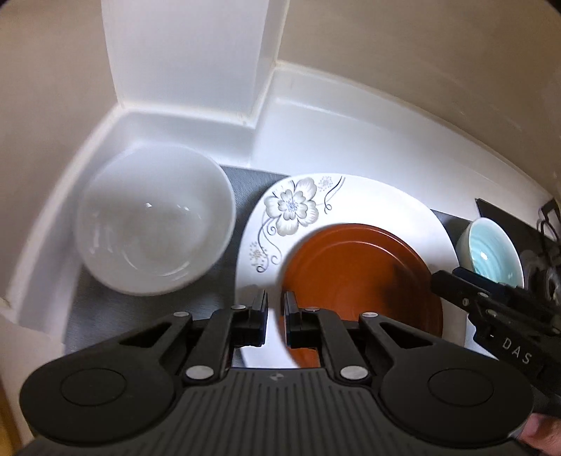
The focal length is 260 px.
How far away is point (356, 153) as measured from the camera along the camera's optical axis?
32.3cm

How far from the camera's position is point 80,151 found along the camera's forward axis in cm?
18.2

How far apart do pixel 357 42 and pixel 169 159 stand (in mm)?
278

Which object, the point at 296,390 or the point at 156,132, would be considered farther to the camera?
the point at 156,132

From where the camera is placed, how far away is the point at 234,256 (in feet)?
0.714

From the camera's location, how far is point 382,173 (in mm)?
315

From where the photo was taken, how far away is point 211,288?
8.01 inches

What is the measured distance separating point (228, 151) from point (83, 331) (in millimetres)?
218

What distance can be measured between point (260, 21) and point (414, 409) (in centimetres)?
23.1

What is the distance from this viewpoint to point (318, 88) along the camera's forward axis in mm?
325

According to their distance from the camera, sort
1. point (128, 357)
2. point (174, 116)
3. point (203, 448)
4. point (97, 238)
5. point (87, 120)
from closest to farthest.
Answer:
1. point (203, 448)
2. point (128, 357)
3. point (97, 238)
4. point (87, 120)
5. point (174, 116)

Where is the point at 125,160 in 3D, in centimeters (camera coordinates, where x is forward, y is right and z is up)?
(17.5, -11.7, 5.9)

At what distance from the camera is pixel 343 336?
81 mm

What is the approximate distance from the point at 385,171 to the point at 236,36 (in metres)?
0.244

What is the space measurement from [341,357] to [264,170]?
0.235 m

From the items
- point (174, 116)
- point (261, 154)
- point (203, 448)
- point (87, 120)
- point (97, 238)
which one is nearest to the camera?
point (203, 448)

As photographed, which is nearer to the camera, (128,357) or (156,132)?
(128,357)

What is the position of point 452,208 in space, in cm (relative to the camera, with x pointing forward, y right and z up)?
(31.7, 25.0, 4.0)

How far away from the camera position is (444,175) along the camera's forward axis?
347 millimetres

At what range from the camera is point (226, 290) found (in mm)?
205

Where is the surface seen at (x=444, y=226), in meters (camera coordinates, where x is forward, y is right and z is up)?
(0.278, 0.205, 0.013)

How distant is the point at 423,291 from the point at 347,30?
31.5cm

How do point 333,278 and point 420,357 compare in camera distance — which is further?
point 333,278
